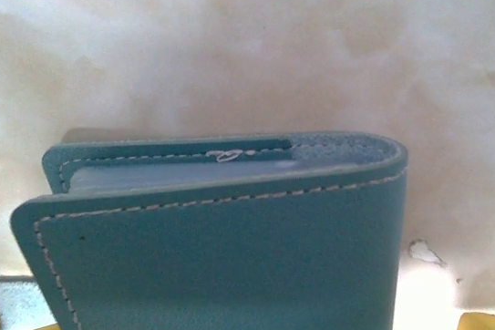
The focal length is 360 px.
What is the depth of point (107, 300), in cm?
6.5
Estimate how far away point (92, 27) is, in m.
0.074
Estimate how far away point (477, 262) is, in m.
0.094
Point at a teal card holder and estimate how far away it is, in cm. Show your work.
Location: (222, 274)
Edge pixels: (32, 271), (397, 271)
Apparent size = 397 - 32 = 365 px
Real size ≈ 6.7 cm
Depth = focal length × real size / apparent size = 360 × 6.7 / 365 = 6.6 cm
